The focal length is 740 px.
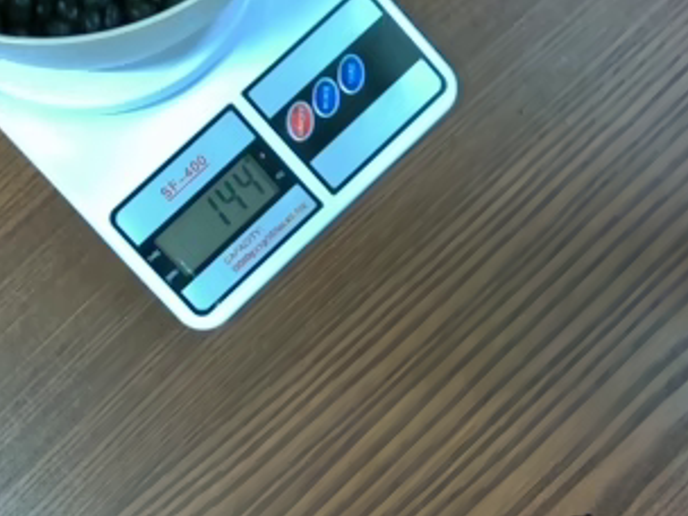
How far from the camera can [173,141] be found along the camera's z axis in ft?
0.94

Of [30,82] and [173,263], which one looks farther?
[173,263]

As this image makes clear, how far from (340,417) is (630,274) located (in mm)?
140

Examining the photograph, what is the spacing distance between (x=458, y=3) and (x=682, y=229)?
139mm

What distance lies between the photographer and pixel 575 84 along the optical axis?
34.2cm

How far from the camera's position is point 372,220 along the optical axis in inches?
12.60

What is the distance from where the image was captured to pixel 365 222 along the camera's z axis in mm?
319

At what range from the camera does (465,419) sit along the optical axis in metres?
0.32

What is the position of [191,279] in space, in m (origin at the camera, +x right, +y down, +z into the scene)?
(-0.061, 0.009, 0.286)

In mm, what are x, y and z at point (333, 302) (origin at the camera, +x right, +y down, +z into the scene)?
(-5, 19, 313)

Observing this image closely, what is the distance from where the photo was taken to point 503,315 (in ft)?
1.07

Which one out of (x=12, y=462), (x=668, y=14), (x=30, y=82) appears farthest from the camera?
(x=668, y=14)

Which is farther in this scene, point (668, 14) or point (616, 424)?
point (668, 14)

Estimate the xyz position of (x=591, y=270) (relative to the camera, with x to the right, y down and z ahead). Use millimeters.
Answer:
(105, 6, 334)

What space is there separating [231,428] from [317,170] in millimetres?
112

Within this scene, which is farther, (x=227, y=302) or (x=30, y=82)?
(x=227, y=302)

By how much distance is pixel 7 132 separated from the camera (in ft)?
0.90

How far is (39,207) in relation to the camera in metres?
0.30

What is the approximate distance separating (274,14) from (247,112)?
0.135ft

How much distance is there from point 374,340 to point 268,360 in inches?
1.80

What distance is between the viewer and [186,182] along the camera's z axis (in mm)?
286

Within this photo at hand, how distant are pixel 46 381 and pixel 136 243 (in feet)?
0.23

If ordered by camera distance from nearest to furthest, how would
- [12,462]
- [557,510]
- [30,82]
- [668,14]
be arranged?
[30,82], [12,462], [557,510], [668,14]
